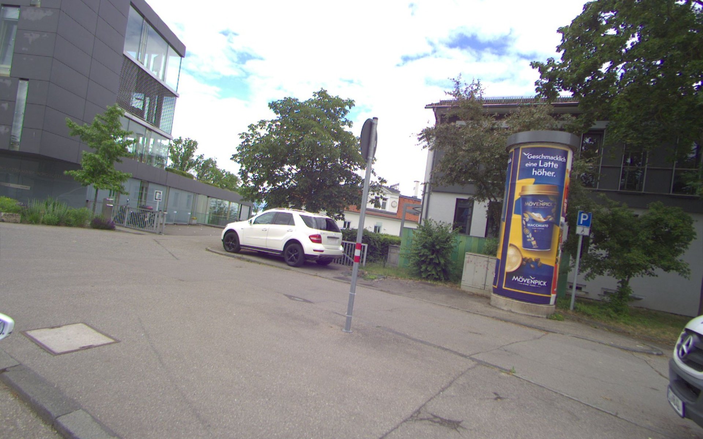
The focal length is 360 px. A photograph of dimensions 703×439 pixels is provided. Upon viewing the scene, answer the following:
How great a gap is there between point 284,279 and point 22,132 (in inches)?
630

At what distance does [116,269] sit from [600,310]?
43.1 ft

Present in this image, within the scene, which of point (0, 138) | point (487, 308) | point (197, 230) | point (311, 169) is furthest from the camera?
point (197, 230)

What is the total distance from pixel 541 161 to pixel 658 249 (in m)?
5.18

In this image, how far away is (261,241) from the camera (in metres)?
12.3

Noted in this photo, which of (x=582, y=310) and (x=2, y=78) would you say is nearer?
(x=582, y=310)

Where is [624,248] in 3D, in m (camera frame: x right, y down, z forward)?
(8.18, 0.57, 10.87)

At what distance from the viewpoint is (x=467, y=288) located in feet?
37.6

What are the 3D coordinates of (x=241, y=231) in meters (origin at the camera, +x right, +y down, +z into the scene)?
(-3.97, 0.08, 12.85)

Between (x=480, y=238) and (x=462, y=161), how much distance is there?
4.54 meters

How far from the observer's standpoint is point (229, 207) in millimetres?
43279

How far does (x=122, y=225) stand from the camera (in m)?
18.7

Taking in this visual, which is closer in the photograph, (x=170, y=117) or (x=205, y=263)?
(x=205, y=263)

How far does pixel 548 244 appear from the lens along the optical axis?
27.3ft

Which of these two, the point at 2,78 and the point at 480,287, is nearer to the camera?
the point at 480,287

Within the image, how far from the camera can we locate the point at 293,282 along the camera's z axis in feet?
29.2

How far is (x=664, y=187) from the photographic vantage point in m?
13.8

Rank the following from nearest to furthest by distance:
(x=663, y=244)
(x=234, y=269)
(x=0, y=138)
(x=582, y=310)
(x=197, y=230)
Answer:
(x=234, y=269)
(x=582, y=310)
(x=663, y=244)
(x=0, y=138)
(x=197, y=230)

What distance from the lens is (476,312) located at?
8.07 metres

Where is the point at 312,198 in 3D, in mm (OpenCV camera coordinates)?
(-1735, -1267, 15350)

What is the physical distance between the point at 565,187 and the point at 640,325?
16.6 feet

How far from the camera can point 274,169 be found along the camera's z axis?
15336 millimetres

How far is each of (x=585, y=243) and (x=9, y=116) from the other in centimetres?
2431
